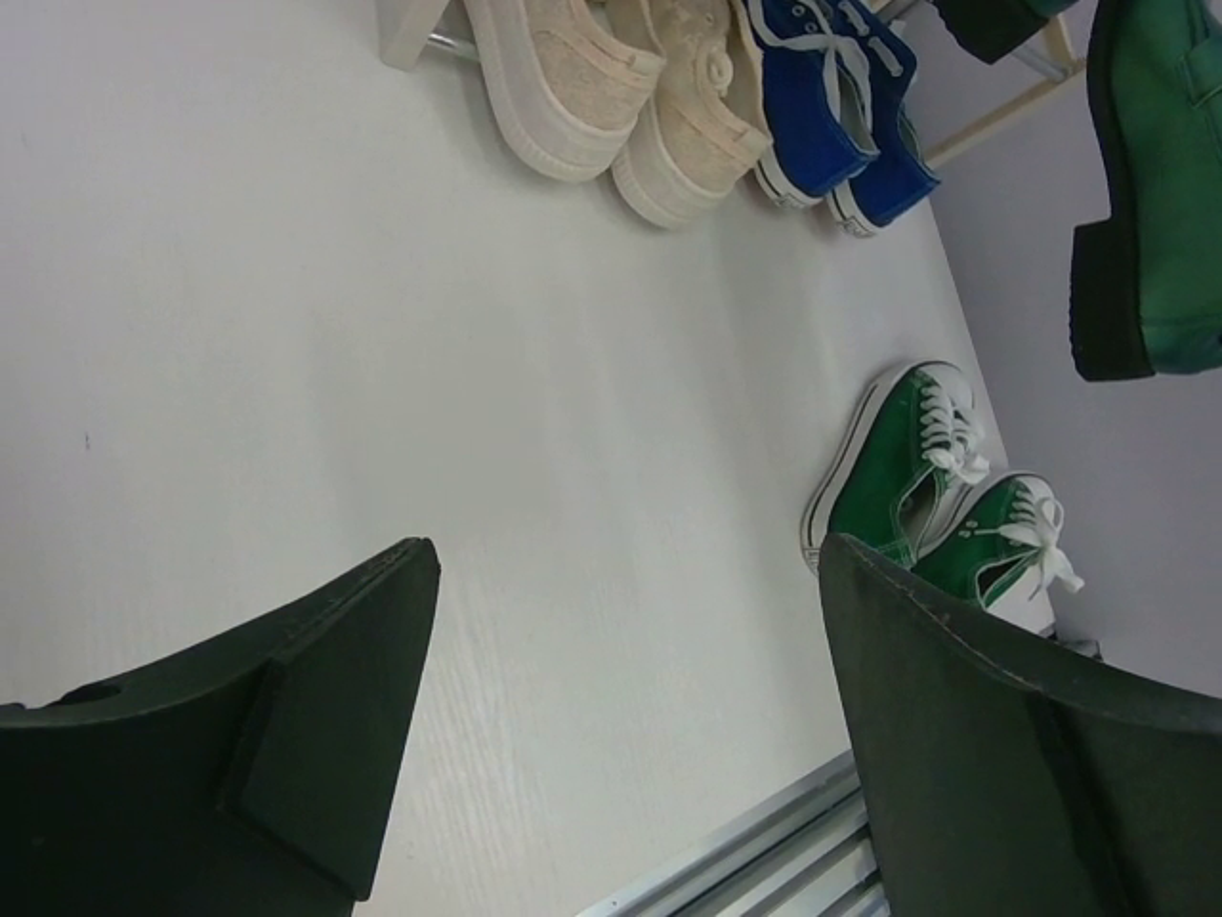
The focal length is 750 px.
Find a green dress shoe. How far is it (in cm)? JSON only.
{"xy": [1148, 281], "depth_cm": 41.8}
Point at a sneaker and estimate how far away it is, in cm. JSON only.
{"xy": [569, 86], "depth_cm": 40.5}
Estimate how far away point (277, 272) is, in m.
0.371
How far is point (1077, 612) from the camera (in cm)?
76.4
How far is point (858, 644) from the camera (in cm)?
12.2
